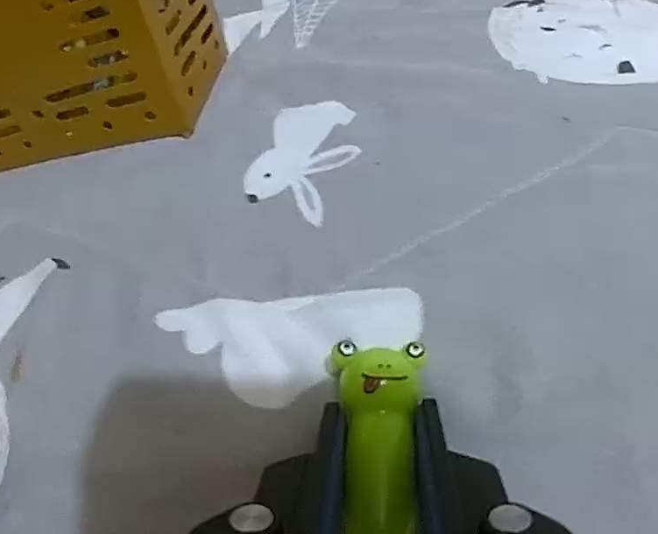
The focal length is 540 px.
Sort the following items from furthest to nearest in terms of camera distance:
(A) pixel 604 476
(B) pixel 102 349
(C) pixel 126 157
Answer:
(C) pixel 126 157 → (B) pixel 102 349 → (A) pixel 604 476

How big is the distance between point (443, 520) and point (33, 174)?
0.796 feet

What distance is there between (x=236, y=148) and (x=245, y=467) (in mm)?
126

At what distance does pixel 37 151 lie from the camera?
0.778 ft

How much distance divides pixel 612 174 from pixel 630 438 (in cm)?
9.3

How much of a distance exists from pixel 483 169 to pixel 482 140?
1.5 cm

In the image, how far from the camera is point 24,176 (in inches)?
9.30

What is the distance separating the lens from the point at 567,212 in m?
0.158

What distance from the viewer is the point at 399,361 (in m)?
0.118

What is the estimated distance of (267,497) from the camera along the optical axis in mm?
86

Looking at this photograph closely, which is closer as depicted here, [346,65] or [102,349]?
[102,349]

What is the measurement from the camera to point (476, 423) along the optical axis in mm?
125

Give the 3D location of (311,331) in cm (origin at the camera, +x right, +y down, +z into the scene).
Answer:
(-0.5, 1.8, 15.1)

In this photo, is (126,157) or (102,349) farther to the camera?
(126,157)

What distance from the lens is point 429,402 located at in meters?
0.114

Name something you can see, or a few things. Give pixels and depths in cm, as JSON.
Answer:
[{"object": "round worktop", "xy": [594, 243], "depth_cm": 14.9}]

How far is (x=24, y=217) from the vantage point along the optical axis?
21.5cm

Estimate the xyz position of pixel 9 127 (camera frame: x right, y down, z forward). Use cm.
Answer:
(-15.8, -6.8, 22.6)
